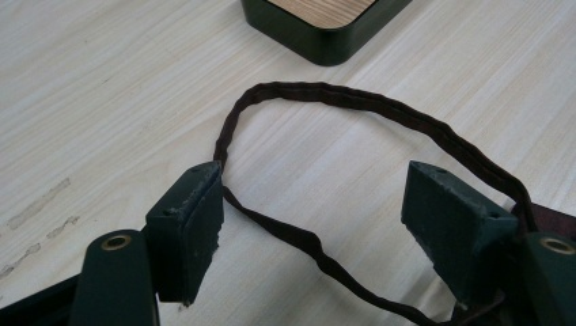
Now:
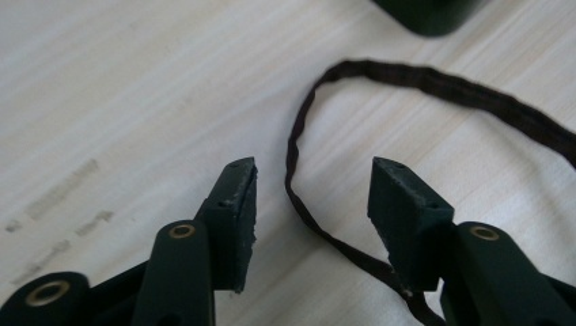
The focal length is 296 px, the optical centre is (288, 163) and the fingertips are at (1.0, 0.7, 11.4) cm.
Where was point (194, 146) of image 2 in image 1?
[149, 160]
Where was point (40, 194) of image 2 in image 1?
[20, 209]
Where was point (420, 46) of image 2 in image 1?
[321, 73]
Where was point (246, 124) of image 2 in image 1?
[189, 140]
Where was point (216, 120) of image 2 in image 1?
[166, 139]
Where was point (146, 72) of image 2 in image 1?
[114, 111]
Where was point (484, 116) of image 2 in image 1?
[372, 115]
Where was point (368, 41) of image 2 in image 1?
[283, 73]
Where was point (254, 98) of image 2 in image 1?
[196, 120]
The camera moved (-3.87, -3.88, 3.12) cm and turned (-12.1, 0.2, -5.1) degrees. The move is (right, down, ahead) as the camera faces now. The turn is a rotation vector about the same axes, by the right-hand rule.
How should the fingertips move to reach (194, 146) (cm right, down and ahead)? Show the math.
Same point in image 1: (149, 160)
Lens distortion: small
With the camera's turn undone = (149, 160) rotated by (12.1, -0.2, 5.1) degrees = (147, 83)
Parallax in y = 83 - 146 = -63 px
Pixels from centre = 83 - 163 = -80 px
Depth = (focal length * move down - pixels from centre * move ahead) / parallax = (296 * (-3.88) - (-80) * 3.12) / (-63) = (-1148.48 - (-249.6)) / (-63) = -898.88 / (-63) = 14.3 cm
Right of the camera = (x - centre x) * depth / focal length = (194 - 288) * 14.3 / 296 = -4.5 cm
Down from the camera = (y - centre y) * depth / focal length = (146 - 163) * 14.3 / 296 = -0.8 cm
From the fingertips = (right, down, depth) - fingertips = (-4.5, -0.8, 14.3) - (1.0, 0.7, 11.4) = (-5.5, -1.5, 2.9) cm
Between the fingers? no
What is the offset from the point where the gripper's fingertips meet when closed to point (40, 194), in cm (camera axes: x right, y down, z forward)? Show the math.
Same point in image 1: (20, 209)
Lens distortion: small
With the camera's turn undone = (20, 209) rotated by (12.1, -0.2, 5.1) degrees = (18, 122)
Parallax in y = 122 - 194 = -72 px
Pixels from centre = 122 - 163 = -41 px
Depth = (focal length * move down - pixels from centre * move ahead) / parallax = (296 * (-3.88) - (-41) * 3.12) / (-72) = (-1148.48 - (-127.92)) / (-72) = -1020.56 / (-72) = 14.2 cm
Right of the camera ≈ -12.1 cm
Down from the camera ≈ 1.5 cm
From the fingertips = (right, down, depth) - fingertips = (-12.1, 1.5, 14.2) - (1.0, 0.7, 11.4) = (-13.1, 0.8, 2.8) cm
Between the fingers? no
